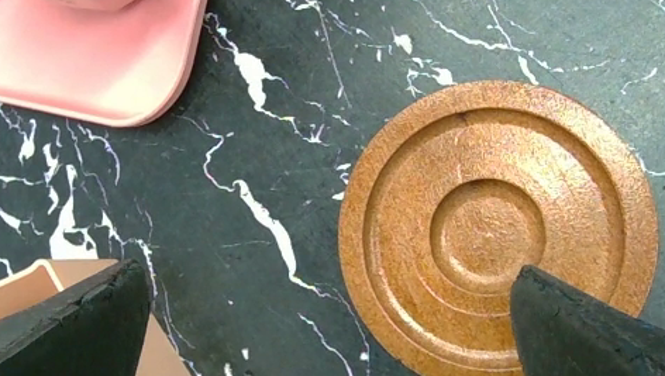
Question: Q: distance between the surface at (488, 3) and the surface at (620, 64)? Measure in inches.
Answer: around 2 inches

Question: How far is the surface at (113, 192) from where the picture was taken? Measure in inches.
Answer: around 11 inches

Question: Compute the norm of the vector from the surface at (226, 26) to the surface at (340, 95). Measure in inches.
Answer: around 3 inches

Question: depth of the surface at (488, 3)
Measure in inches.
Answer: around 9 inches

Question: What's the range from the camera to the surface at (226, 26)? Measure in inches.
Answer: around 11 inches

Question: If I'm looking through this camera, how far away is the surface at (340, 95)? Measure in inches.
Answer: around 10 inches

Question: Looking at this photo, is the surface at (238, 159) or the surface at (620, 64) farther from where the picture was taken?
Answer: the surface at (238, 159)

